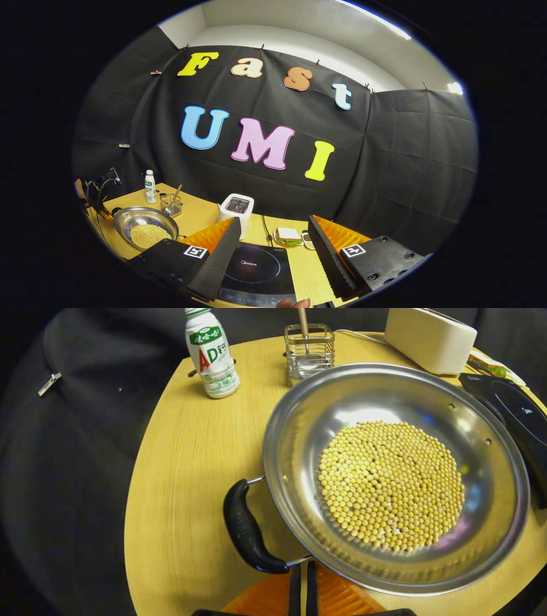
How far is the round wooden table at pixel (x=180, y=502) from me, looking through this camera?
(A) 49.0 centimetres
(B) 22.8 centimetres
B

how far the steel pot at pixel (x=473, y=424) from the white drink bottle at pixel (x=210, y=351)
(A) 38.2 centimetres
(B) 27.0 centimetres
A

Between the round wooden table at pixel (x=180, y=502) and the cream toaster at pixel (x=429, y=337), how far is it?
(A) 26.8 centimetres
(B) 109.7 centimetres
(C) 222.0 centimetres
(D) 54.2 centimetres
D

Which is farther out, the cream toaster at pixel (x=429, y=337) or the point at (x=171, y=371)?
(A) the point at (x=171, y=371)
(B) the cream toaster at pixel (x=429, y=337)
A

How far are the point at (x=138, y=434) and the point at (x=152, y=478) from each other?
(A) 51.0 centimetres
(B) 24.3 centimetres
A

